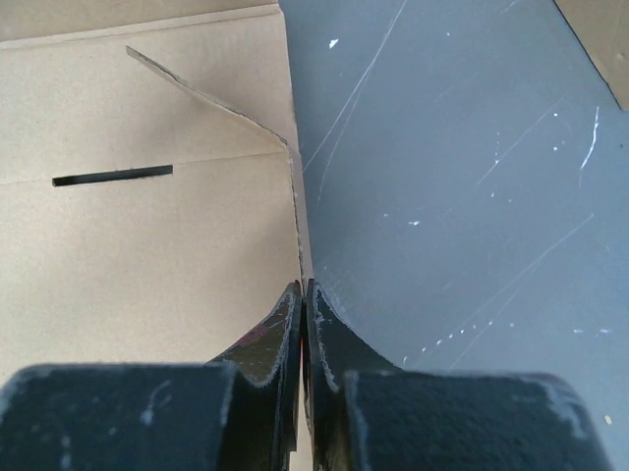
<question>Work out how far the spot at (165, 356) is from the spot at (206, 193).
(1) 88 millimetres
(2) 138 millimetres</question>
<answer>(1) 88 millimetres</answer>
<question>Work out how far the spot at (361, 219) is from the spot at (54, 280).
(1) 119 millimetres
(2) 168 millimetres</question>
<answer>(2) 168 millimetres</answer>
<question>Work out how far the spot at (584, 342) is from the spot at (612, 70).
(1) 126 millimetres
(2) 180 millimetres
(3) 365 millimetres
(4) 256 millimetres</question>
<answer>(2) 180 millimetres</answer>
<question>How far back from the lens is the spot at (165, 356)?
(1) 760 millimetres
(2) 201 millimetres
(3) 391 millimetres
(4) 103 millimetres</question>
<answer>(2) 201 millimetres</answer>
<question>For this image, determine the depth of the spot at (361, 219).
(1) 226 millimetres
(2) 378 millimetres
(3) 135 millimetres</question>
<answer>(1) 226 millimetres</answer>
